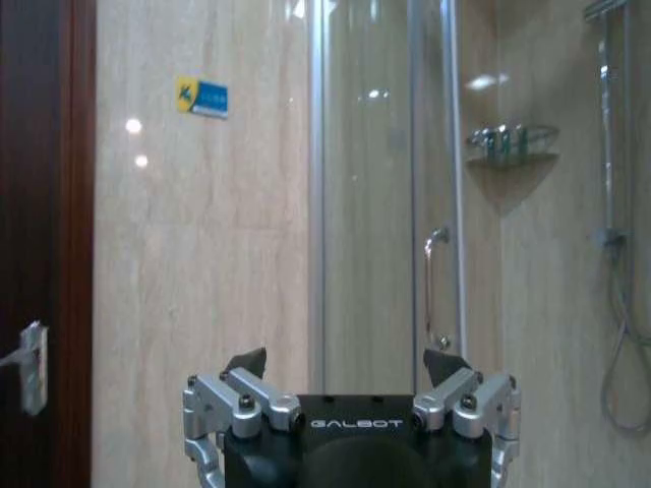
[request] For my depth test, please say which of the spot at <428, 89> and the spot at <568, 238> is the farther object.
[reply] The spot at <568, 238>
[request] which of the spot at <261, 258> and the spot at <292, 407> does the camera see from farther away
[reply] The spot at <261, 258>
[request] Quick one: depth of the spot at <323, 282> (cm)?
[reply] About 86.9 cm
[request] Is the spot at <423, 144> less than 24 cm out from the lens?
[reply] No
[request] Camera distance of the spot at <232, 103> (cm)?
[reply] About 82.6 cm
